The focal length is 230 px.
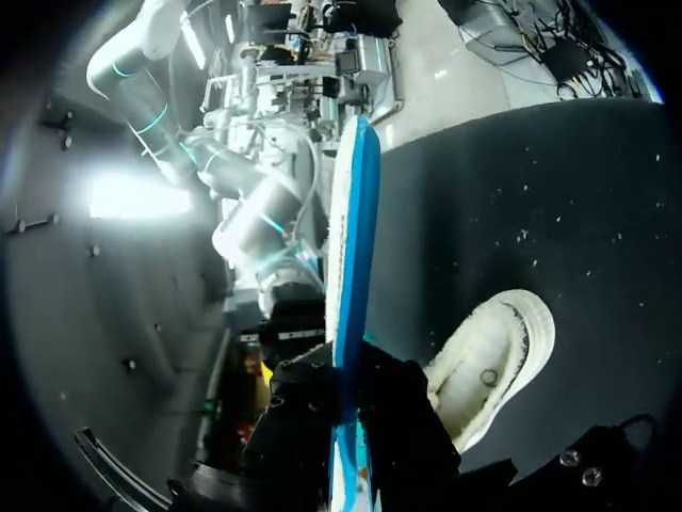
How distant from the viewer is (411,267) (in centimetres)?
32.1

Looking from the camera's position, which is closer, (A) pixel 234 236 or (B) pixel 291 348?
(B) pixel 291 348

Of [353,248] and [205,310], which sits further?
[205,310]

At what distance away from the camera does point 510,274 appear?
0.16 m

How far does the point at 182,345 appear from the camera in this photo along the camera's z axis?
3.02 m

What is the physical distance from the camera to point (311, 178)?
1.15 m

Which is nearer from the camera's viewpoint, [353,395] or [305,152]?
[353,395]

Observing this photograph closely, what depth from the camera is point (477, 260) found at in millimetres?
197

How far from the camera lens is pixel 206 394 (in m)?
2.67

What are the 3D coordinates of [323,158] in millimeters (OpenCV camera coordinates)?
(-141, -603, 1206)

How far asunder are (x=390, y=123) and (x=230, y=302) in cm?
198.5

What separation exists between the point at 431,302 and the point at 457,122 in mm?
1135

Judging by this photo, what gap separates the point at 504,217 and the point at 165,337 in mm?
4059

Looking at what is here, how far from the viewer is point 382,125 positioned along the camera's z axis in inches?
67.28

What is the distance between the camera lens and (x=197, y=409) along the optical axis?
2269 mm

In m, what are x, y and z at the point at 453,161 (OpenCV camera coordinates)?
(0.113, -0.108, 0.206)

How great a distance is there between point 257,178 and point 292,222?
97 mm
